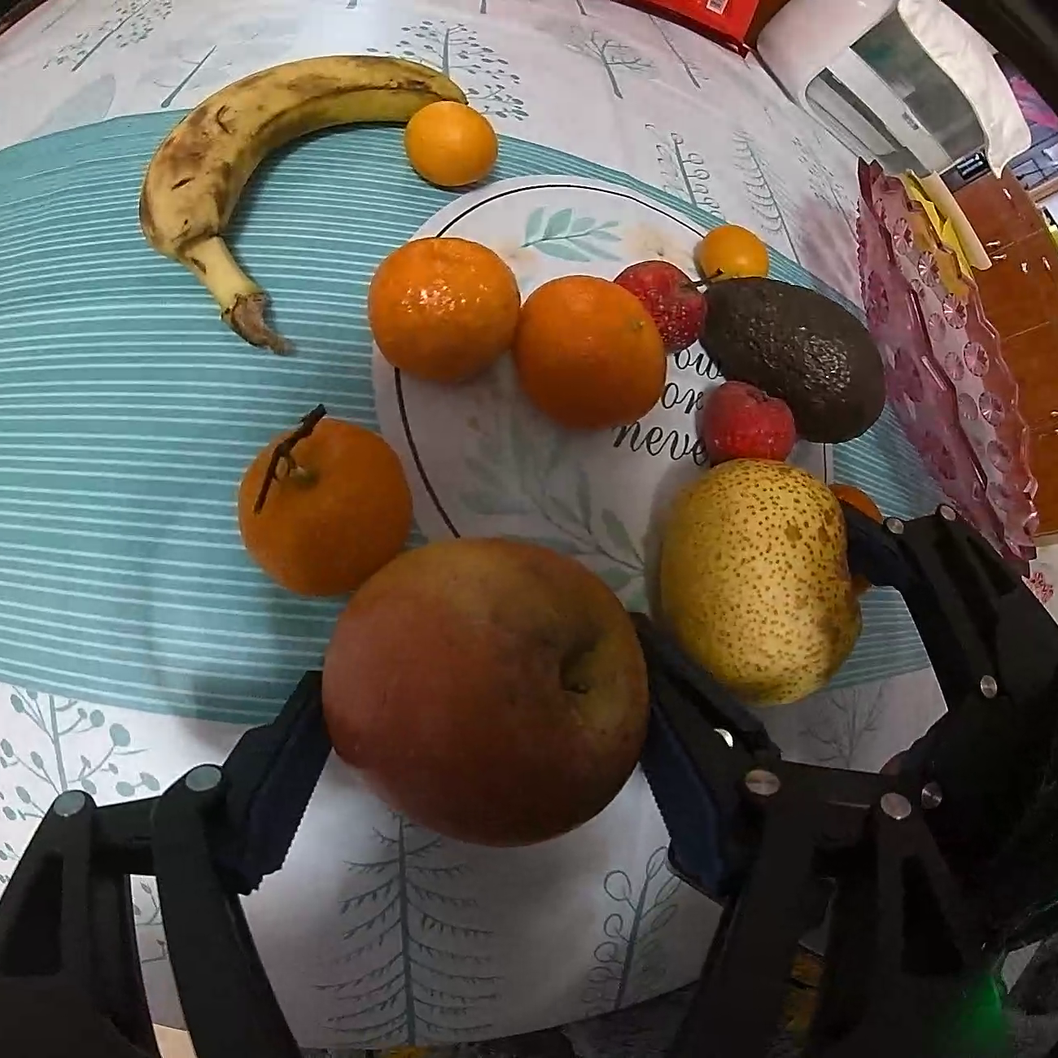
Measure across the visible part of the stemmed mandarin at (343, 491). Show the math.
Physical size ≈ 3.8 cm
Edges: (256, 563), (393, 451)
Size in the image = √((393 − 256)² + (563 − 451)²) = 177 px
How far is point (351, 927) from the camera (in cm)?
11.5
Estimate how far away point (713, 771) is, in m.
0.073
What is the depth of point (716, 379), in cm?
17.1
